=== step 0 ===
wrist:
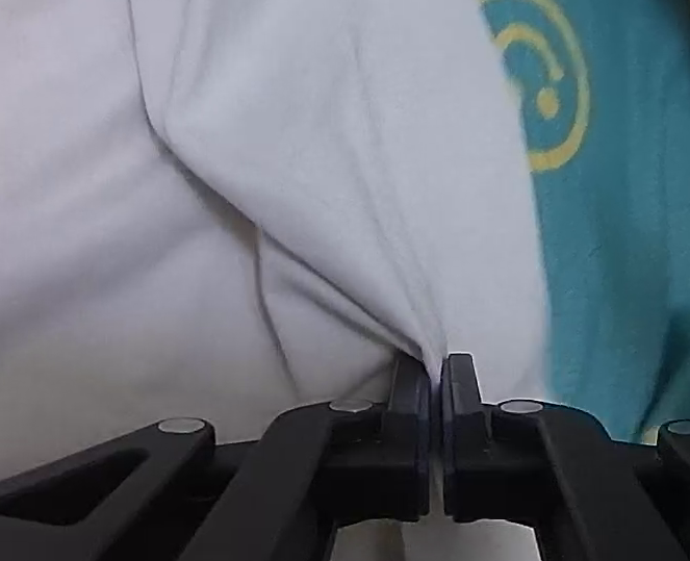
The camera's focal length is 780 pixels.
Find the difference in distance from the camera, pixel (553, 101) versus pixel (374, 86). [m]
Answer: 0.063
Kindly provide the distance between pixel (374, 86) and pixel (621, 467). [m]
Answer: 0.146
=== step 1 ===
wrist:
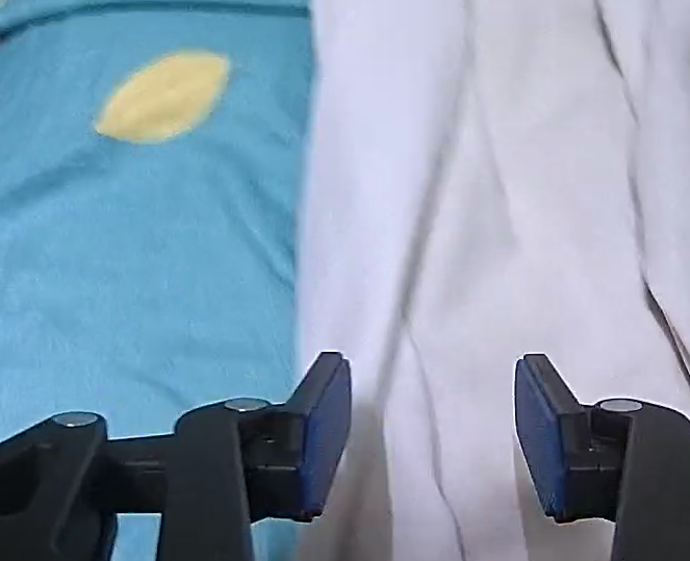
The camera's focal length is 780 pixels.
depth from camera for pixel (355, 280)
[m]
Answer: 0.264
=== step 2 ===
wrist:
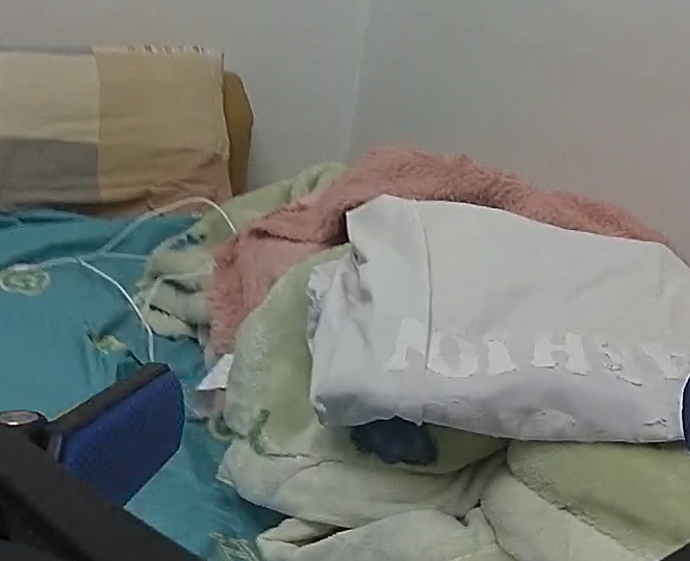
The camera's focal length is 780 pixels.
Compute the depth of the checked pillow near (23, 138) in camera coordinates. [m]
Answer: 1.138
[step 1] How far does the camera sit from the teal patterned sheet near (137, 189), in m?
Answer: 0.300
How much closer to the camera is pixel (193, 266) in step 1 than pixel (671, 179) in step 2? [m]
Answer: 0.588
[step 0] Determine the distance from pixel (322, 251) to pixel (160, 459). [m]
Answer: 0.095
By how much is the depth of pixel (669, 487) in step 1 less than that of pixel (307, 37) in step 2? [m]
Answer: 1.447
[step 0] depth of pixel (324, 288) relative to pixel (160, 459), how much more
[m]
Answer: 0.093
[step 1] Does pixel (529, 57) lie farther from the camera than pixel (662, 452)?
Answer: yes
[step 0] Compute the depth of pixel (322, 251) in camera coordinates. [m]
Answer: 0.180
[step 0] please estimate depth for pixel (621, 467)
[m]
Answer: 0.088
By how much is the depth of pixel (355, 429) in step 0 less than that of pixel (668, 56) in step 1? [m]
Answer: 0.189
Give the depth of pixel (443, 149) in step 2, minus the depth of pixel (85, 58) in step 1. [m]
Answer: 0.995
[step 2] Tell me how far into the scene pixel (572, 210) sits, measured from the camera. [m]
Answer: 0.706
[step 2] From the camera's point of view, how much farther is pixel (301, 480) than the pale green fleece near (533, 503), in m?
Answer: 0.087
